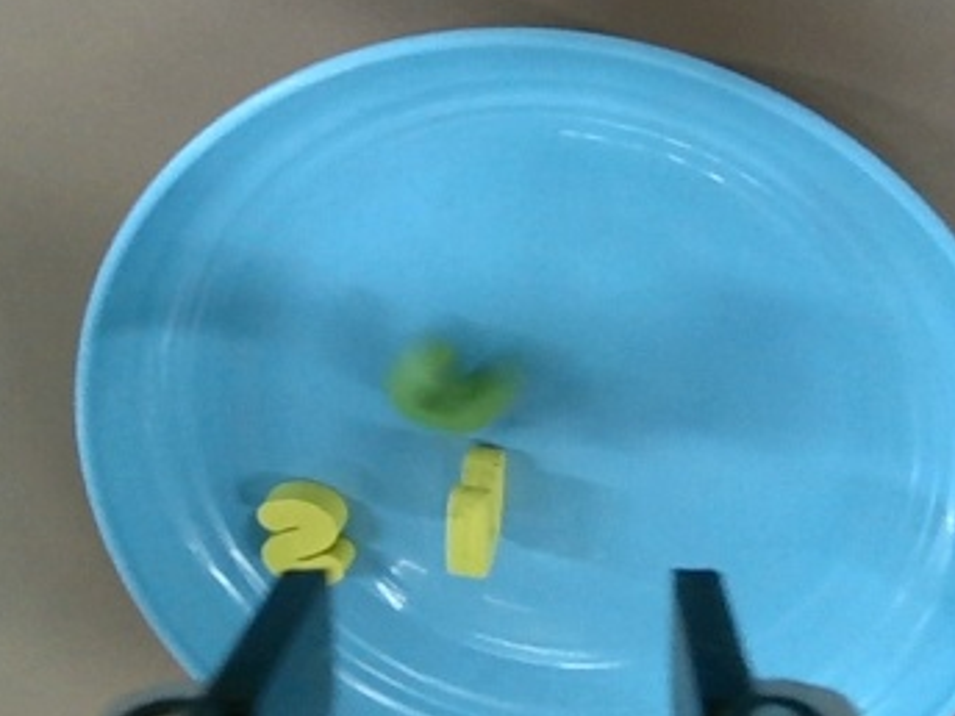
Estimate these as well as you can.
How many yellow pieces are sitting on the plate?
Two yellow pieces.
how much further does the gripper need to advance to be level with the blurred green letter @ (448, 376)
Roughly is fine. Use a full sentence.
The remaining forward travel before the fingers are even with the blurred green letter @ (448, 376) is 0.07 meters.
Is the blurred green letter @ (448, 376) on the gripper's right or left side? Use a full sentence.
The lateral correction needed for the blurred green letter @ (448, 376) is to the left.
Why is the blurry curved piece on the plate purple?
It's green, not purple.
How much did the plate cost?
The photo can't tell us what the plate cost.
